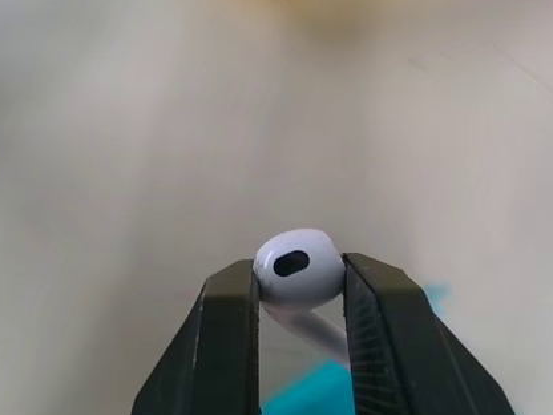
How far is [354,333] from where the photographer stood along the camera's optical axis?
85 mm

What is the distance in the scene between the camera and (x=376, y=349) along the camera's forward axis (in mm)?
71

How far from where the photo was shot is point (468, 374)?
6.4 centimetres

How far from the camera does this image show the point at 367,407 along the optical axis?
73 millimetres

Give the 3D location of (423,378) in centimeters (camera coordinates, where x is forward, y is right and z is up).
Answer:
(6.3, 1.8, -2.1)

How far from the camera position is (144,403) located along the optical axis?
63mm

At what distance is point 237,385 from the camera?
62 millimetres

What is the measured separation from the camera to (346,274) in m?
0.095

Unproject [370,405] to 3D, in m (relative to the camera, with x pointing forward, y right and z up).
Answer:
(0.072, 0.013, -0.028)

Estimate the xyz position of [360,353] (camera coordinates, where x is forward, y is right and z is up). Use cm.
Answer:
(7.9, 1.3, -2.2)

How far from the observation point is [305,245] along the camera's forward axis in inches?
3.75

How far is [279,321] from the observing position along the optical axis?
107 millimetres
